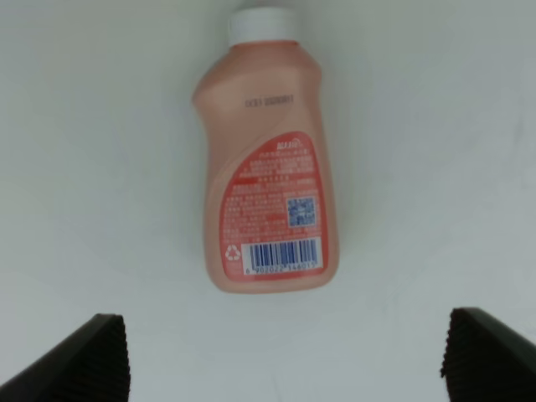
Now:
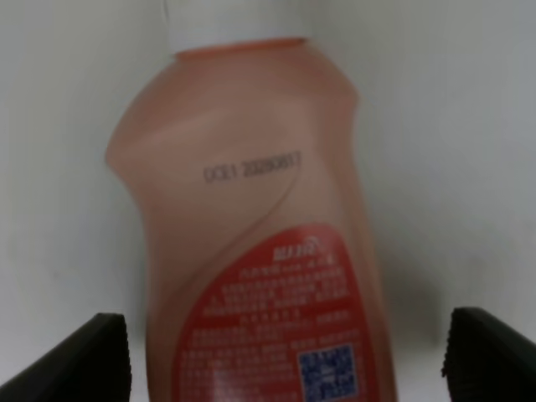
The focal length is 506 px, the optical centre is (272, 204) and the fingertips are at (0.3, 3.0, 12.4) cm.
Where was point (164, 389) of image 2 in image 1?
[215, 219]
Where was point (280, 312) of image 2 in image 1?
[278, 176]
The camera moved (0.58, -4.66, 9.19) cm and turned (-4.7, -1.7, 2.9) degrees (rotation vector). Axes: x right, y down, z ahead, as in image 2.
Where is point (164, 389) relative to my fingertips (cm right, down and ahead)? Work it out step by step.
In image 1: (215, 219)
Lens distortion: small
Corrected for the turn = (215, 219) rotated by (4.7, 1.7, -2.9) degrees = (230, 180)
Parallax in y = 180 - 389 = -209 px
Pixels from centre = 180 - 204 = -24 px
Depth = (focal length · move down - pixels from centre · move ahead) / parallax = (506 · (-4.66) - (-24) · 9.19) / (-209) = (-2357.96 - (-220.56)) / (-209) = -2137.4 / (-209) = 10.2 cm
Right of the camera = (x - centre x) · depth / focal length = (164 - 272) · 10.2 / 506 = -2.2 cm
Down from the camera = (y - centre y) · depth / focal length = (389 - 204) · 10.2 / 506 = 3.7 cm
From the fingertips = (right, down, depth) - fingertips = (-2.2, 3.7, 10.2) - (0.3, 3.0, 12.4) = (-2.5, 0.7, -2.2) cm
Would the fingertips close on that exact spot? maybe
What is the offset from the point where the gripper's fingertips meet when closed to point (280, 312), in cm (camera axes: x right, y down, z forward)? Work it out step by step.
In image 1: (278, 176)
Lens distortion: small
Corrected for the turn = (278, 176) rotated by (4.7, 1.7, -2.9) degrees = (291, 133)
Parallax in y = 133 - 312 = -179 px
Pixels from centre = 133 - 204 = -71 px
Depth = (focal length · move down - pixels from centre · move ahead) / parallax = (506 · (-4.66) - (-71) · 9.19) / (-179) = (-2357.96 - (-652.49)) / (-179) = -1705.47 / (-179) = 9.5 cm
Right of the camera = (x - centre x) · depth / focal length = (280 - 272) · 9.5 / 506 = 0.2 cm
Down from the camera = (y - centre y) · depth / focal length = (312 - 204) · 9.5 / 506 = 2.0 cm
From the fingertips = (right, down, depth) - fingertips = (0.2, 2.0, 9.5) - (0.3, 3.0, 12.4) = (-0.1, -1.0, -2.9) cm
Would the fingertips close on that exact spot? no
